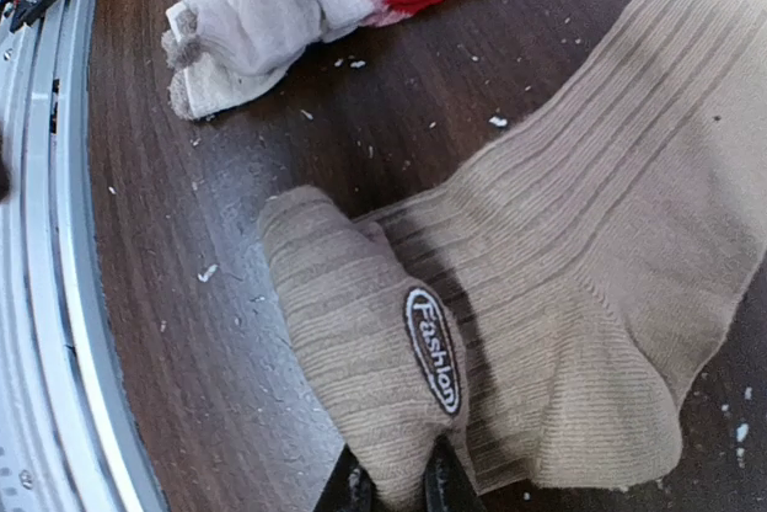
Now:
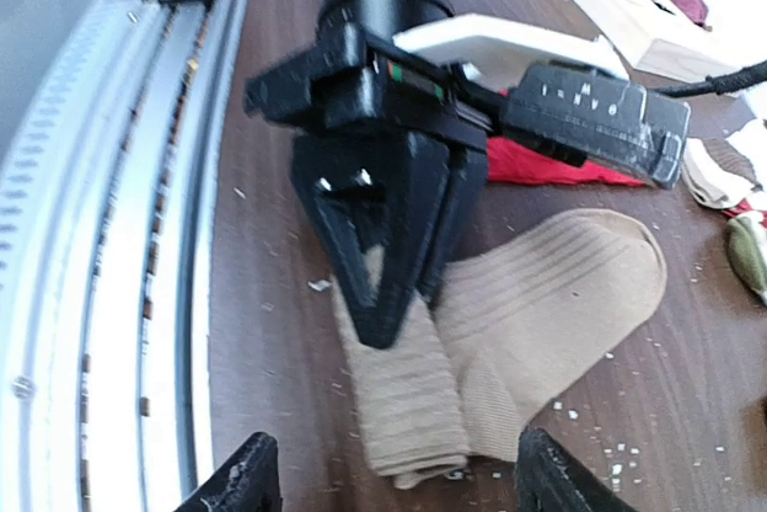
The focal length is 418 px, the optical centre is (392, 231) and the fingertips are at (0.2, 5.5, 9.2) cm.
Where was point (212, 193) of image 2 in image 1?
[88, 213]
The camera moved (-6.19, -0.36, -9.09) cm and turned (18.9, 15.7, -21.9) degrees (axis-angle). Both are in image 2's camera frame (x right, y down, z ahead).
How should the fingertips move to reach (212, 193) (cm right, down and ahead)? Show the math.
Same point in image 1: (88, 213)
Lens distortion: too large to triangulate
Depth ≈ 19.9 cm
Right of the camera ≈ -9.2 cm
Down from the camera ≈ -1.9 cm
From the fingertips = (right, down, depth) − fingertips = (-9.2, -1.9, 19.9) − (0.2, 5.5, 9.2) = (-9.4, -7.4, 10.7) cm
If I closed now, would that point be between the fingertips? no
